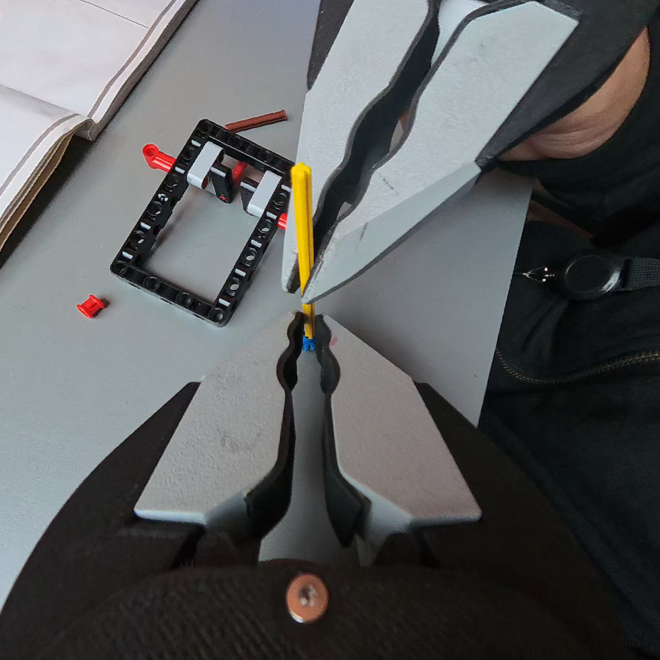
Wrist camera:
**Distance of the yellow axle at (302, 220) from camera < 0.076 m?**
No

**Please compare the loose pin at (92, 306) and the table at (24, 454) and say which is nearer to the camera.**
The table

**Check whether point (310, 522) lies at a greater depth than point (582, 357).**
No

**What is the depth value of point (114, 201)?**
0.18 m

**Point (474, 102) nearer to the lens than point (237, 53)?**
Yes

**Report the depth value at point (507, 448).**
0.19 m

